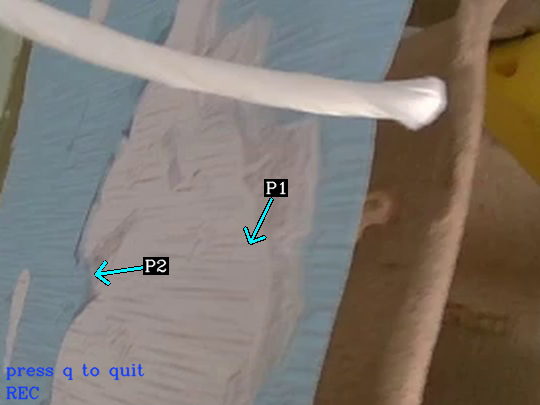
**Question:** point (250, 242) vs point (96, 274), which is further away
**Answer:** point (96, 274)

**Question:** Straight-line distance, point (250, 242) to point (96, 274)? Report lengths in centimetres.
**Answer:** 4.0

